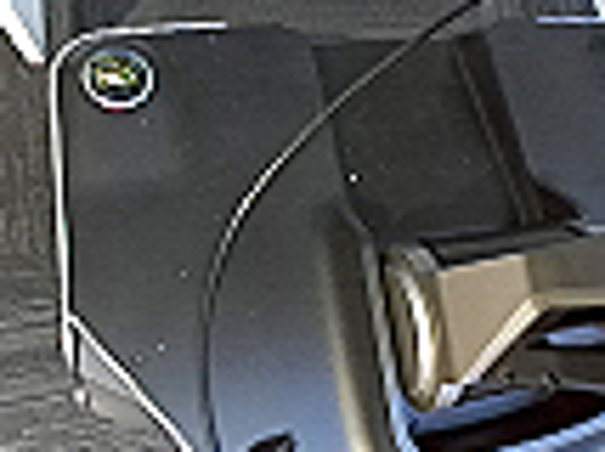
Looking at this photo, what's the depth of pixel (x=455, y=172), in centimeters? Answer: 50.6 cm
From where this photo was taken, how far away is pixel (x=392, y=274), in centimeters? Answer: 37.0 cm
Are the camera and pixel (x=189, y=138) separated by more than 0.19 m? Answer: yes
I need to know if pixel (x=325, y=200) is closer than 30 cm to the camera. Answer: no
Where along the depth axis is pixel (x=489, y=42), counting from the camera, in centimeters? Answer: 53.3 cm
